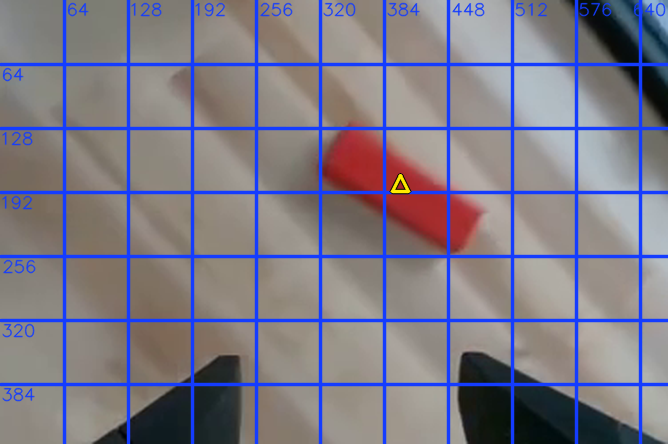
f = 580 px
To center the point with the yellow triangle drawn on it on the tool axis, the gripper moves 3 centimeters right and 0 centimeters up.
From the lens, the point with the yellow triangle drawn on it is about 27 centimeters away.
